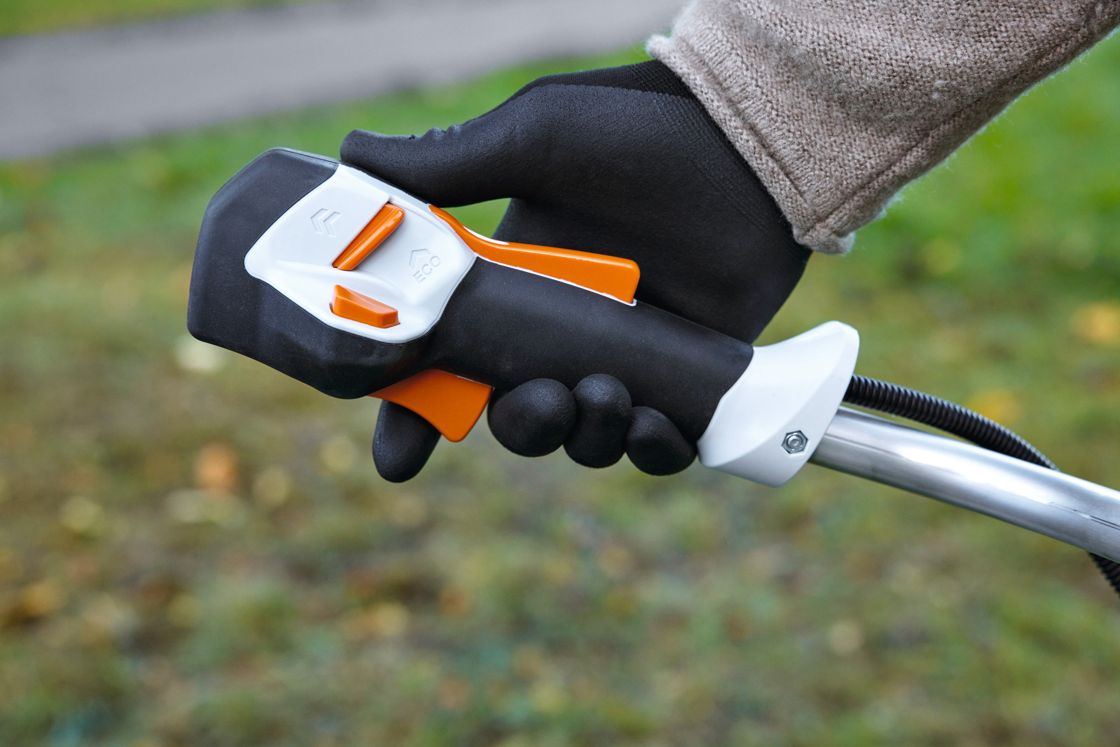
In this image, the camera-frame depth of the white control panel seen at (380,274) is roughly 39.2cm.
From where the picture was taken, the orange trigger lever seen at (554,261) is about 41.3cm away.
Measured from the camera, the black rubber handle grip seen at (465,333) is 40.3cm away.
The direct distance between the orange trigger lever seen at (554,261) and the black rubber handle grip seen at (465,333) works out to 3.8cm.
